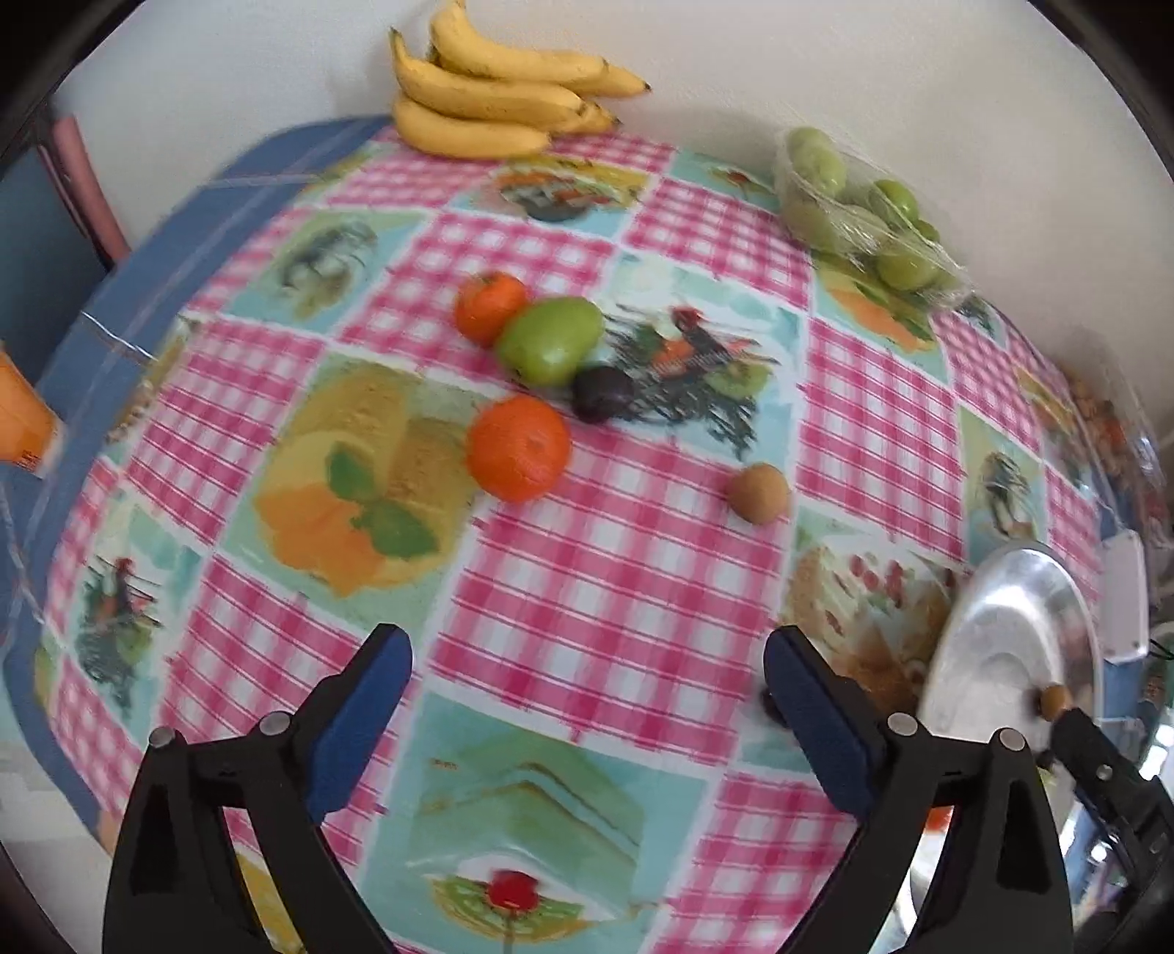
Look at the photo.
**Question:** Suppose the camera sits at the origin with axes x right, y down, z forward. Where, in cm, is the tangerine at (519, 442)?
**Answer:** (-2.3, -2.2, 15.7)

